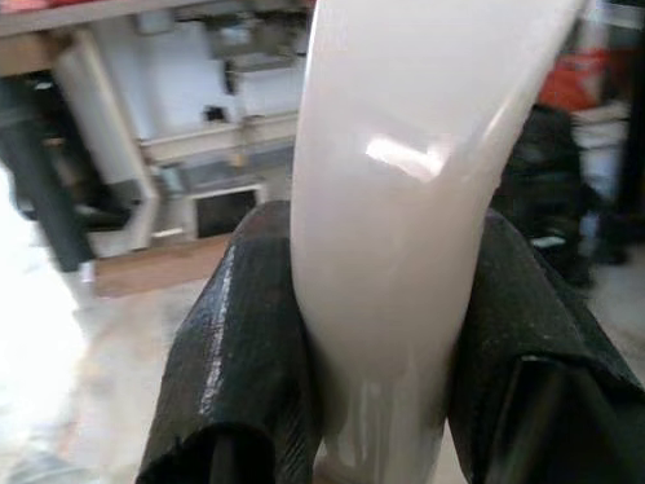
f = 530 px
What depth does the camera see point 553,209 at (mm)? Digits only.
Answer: 980
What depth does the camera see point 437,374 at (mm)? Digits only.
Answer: 66
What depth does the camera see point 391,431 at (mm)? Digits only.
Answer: 68
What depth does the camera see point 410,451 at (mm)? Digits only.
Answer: 71
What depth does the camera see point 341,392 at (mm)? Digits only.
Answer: 66
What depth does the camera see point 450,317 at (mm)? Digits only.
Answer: 61
